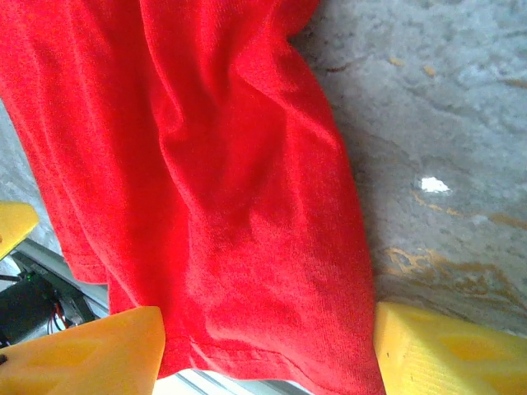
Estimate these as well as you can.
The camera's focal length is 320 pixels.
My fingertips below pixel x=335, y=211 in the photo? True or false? True
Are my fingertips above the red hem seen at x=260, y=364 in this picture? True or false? True
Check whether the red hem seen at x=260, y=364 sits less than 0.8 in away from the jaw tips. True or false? False
